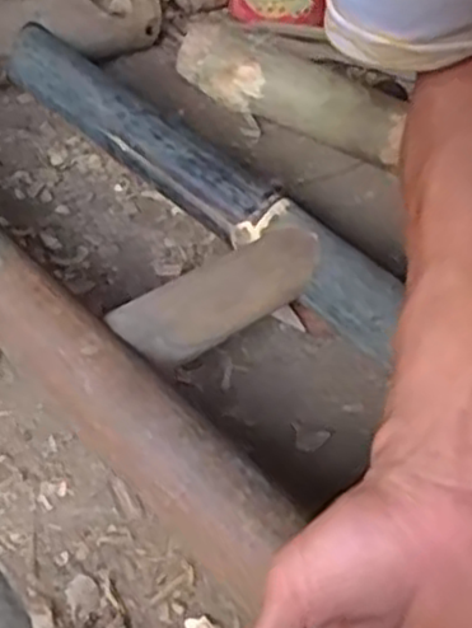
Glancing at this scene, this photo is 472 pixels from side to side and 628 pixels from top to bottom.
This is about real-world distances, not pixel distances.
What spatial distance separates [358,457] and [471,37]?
0.332m

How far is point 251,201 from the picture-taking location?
0.679 m

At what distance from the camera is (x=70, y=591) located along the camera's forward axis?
51.4 cm

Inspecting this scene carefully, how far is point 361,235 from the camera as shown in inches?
31.20

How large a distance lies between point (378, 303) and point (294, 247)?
0.237 feet

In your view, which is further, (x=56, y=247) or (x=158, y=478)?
(x=56, y=247)

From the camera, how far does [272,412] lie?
63.4 centimetres

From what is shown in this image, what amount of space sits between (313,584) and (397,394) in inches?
3.15

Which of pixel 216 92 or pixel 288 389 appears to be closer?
pixel 288 389

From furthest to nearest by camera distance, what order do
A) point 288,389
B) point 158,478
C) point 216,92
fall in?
point 216,92 > point 288,389 > point 158,478

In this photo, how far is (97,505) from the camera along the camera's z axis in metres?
0.558

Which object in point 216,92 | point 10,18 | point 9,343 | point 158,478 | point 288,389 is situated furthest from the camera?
point 216,92

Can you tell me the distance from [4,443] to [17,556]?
0.267ft

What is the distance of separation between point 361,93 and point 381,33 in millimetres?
491

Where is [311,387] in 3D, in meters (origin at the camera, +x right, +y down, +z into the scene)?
(0.054, 0.052, 0.659)

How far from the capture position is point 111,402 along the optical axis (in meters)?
0.497

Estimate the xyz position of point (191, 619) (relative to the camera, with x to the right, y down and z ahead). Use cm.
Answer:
(-2.7, 17.3, 52.1)

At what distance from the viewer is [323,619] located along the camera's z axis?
0.334 m

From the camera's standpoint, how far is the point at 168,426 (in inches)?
19.09

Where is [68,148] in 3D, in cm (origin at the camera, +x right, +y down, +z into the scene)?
(-16.2, -15.9, 80.7)

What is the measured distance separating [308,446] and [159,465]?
0.163 metres

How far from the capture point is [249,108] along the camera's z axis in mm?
870

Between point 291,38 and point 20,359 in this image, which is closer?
point 20,359
